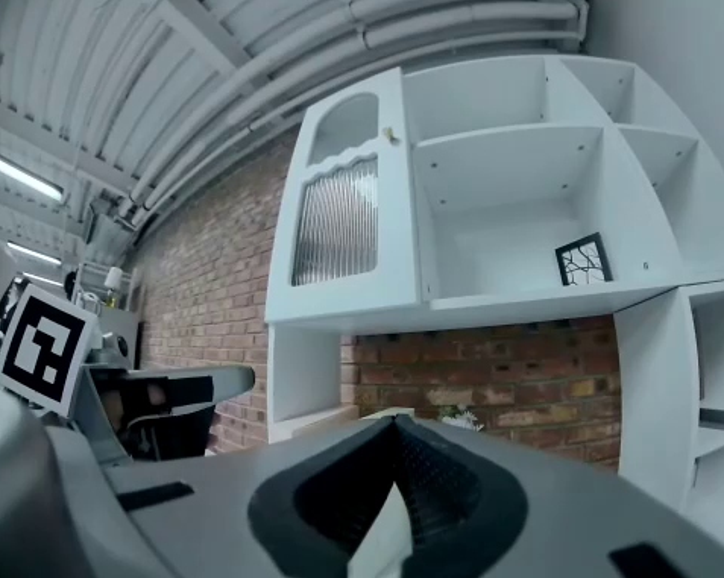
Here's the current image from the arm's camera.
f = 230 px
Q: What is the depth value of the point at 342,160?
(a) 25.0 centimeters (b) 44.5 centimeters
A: b
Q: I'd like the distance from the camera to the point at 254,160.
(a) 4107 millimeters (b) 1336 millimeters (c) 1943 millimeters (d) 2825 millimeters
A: b
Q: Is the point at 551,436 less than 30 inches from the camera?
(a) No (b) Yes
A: b
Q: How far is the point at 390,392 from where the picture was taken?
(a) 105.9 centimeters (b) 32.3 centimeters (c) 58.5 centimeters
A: c
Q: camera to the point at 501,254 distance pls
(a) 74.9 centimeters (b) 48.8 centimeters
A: b
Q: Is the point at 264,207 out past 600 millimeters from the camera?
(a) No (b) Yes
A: b
